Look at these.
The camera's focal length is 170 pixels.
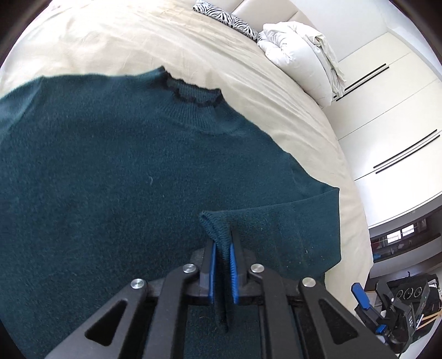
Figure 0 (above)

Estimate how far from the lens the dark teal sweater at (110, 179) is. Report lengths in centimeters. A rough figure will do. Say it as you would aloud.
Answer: eleven centimetres
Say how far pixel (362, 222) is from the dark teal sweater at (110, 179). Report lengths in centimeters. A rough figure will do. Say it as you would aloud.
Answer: ninety-nine centimetres
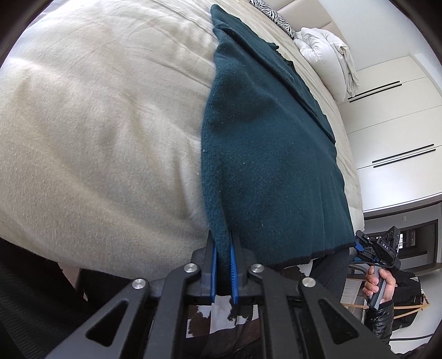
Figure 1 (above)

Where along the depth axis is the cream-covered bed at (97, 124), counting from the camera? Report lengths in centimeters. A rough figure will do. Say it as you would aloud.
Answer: seven centimetres
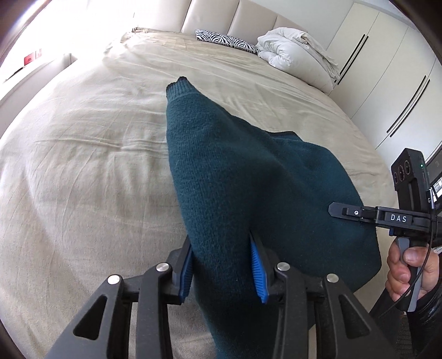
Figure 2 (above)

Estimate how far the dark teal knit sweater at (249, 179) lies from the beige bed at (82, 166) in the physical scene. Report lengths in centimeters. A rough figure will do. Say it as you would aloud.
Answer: eighteen centimetres
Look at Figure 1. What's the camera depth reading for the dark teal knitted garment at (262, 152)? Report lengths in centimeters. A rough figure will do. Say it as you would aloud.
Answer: seventeen centimetres
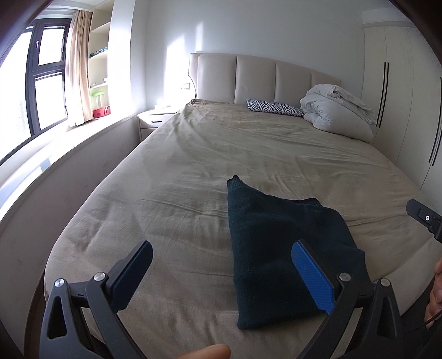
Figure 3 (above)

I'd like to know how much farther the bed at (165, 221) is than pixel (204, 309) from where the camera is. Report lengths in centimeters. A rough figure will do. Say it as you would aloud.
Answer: fourteen centimetres
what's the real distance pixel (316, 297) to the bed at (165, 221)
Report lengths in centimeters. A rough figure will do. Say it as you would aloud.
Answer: thirty-two centimetres
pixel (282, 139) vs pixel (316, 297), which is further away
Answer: pixel (282, 139)
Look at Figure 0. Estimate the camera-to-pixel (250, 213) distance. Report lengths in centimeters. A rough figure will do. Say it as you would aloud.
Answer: sixteen centimetres
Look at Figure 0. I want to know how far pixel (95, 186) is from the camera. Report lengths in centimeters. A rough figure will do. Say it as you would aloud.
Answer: ten centimetres
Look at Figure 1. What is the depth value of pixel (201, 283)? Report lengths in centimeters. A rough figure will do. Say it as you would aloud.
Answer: seven centimetres
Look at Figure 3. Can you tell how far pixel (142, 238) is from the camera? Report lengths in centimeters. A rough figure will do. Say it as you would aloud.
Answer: thirty centimetres
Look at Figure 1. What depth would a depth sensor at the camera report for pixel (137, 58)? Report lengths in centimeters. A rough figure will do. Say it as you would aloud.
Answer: nine centimetres
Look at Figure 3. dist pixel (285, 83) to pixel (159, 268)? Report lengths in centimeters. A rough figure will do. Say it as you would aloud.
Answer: two hundred twenty-one centimetres
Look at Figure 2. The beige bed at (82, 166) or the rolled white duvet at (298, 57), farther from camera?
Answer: the rolled white duvet
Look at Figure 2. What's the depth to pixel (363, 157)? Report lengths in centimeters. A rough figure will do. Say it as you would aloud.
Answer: fifty-four centimetres
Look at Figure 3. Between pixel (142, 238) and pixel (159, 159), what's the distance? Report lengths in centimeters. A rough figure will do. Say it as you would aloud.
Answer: thirty-five centimetres
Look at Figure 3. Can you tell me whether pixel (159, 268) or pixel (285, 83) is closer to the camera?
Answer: pixel (159, 268)
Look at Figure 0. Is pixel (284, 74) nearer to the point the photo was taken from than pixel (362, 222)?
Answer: no
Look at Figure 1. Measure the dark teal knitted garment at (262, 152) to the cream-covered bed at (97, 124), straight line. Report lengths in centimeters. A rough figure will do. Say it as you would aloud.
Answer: fifteen centimetres
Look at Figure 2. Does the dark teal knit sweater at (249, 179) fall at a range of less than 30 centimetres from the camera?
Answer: yes
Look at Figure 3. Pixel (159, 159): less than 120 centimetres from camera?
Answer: yes
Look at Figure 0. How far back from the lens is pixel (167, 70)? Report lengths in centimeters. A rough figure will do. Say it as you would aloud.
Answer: twenty-one centimetres
